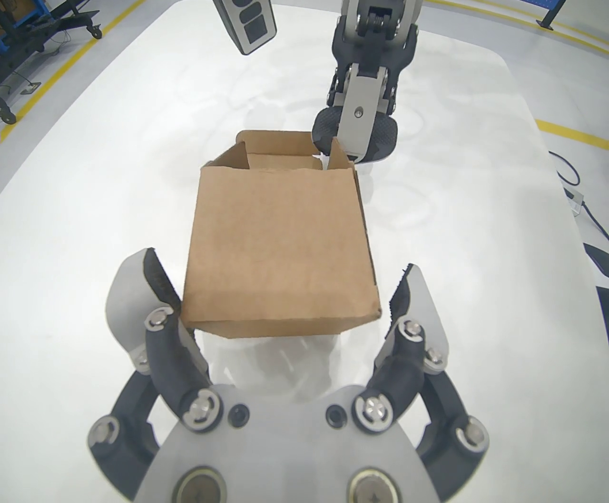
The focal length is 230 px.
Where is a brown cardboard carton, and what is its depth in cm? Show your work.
Position in the image: (280, 237)
Opposite edges: (191, 235), (366, 230)
Size in the image = √((366 - 191)² + (235 - 230)²) = 175 px
Real size ≈ 8.2 cm
Distance = focal length · real size / size in the image = 230 · 8.2 / 175 = 10.8 cm
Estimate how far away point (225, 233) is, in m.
0.105
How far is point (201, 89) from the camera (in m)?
0.270
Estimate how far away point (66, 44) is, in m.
1.541
